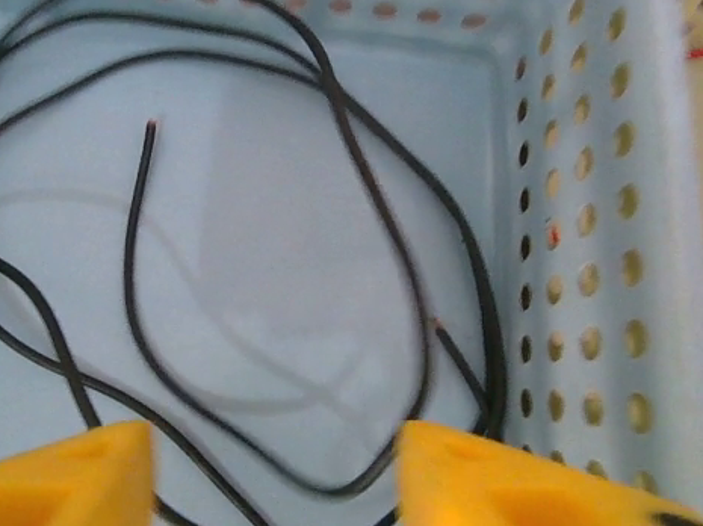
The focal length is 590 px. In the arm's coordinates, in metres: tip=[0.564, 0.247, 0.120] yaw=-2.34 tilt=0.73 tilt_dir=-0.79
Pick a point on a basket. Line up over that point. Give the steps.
Basket: pixel (493, 9)
Where the gripper would land: (273, 425)
Gap right in the image ≈ 0.069 m
Gap up in the image ≈ 0.124 m
Image right, in the arm's axes = (cos(yaw), sin(yaw)) = (cos(-2.34), sin(-2.34)) = (-0.696, -0.718)
Image up, in the arm's axes = (-sin(yaw), cos(yaw)) = (0.718, -0.696)
Move = gap right × image right + gap up × image up = 0.069 × (-0.696, -0.718) + 0.124 × (0.718, -0.696) = (0.041, -0.136) m
New position = tip + move = (0.564, 0.247) + (0.041, -0.136) = (0.605, 0.111) m
Distance to move = √(0.041² + (-0.136)²) = 0.142 m
Lined up before the move (within 0.02 m)? 0.142 ≥ 0.02, so no
